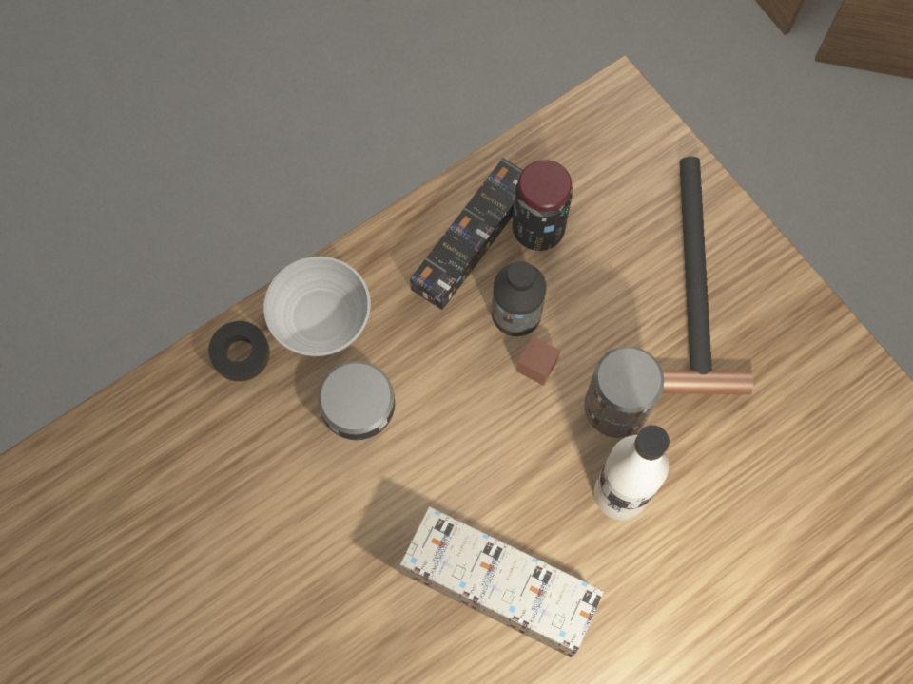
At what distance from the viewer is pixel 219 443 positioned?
1.352 metres

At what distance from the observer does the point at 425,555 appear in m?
1.239

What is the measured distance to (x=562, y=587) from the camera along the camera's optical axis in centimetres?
122.8

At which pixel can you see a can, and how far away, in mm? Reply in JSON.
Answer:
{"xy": [623, 391], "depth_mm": 1256}

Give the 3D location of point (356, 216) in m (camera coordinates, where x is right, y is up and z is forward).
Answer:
(-0.196, 0.247, 2.352)

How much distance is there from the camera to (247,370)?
1360mm

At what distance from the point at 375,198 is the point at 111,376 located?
608 mm

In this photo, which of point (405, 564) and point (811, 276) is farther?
point (811, 276)

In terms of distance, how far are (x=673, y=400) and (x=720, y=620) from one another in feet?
0.815

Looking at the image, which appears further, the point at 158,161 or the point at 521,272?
the point at 158,161

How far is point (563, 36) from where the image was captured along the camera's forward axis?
8.160 feet

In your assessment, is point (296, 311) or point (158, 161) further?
point (158, 161)

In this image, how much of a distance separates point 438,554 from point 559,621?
0.140 meters

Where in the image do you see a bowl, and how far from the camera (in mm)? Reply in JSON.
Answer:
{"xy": [317, 306], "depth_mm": 1402}

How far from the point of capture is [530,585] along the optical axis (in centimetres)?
122.9

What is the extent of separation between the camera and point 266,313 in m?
1.362

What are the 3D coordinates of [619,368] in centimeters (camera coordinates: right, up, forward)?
(17.2, -2.8, 126.5)

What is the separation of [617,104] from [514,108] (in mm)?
955

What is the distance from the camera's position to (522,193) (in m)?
1.323
